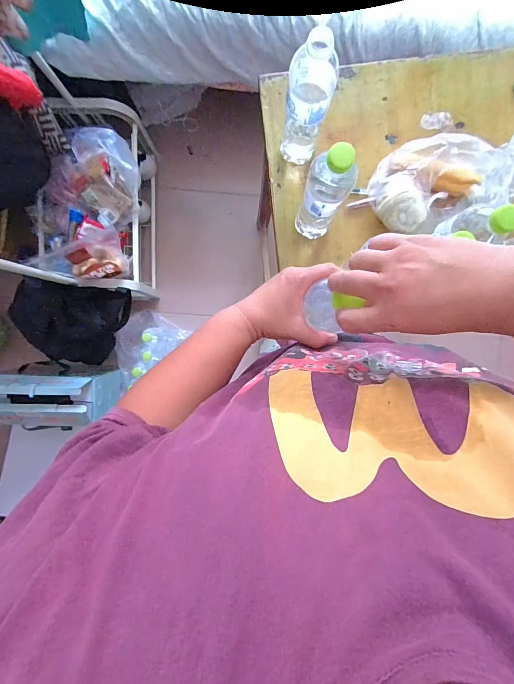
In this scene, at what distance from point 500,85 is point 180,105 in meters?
1.160

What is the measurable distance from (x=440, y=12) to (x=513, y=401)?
114.5cm

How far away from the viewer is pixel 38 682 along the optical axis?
0.127 metres

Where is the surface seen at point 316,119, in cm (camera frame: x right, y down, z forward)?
(8.4, -31.7, 48.1)

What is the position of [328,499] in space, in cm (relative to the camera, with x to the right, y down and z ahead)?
(4.2, 9.3, 19.9)

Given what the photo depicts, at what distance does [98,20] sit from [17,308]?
2.763 ft

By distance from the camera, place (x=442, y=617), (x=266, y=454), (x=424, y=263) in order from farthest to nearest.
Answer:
1. (x=424, y=263)
2. (x=266, y=454)
3. (x=442, y=617)

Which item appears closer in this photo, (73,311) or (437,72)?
(437,72)

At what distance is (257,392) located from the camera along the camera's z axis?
10.94 inches

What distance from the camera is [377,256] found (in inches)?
10.43

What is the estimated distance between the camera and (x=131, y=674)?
13.2 centimetres

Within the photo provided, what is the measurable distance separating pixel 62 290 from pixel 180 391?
0.942 metres

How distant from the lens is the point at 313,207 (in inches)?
19.04

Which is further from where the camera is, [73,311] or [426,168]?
[73,311]

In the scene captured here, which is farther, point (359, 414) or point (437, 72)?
point (437, 72)

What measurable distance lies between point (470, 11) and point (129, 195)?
107.4 centimetres

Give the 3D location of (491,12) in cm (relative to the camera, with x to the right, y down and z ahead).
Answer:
(61.5, -86.8, 88.6)

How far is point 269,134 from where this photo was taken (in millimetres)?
617

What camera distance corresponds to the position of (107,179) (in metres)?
1.098

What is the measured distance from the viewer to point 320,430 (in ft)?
0.787

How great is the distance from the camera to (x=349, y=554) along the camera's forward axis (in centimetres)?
16.7

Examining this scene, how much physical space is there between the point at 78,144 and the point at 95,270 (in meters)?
0.391

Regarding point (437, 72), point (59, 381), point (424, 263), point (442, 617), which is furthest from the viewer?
point (59, 381)
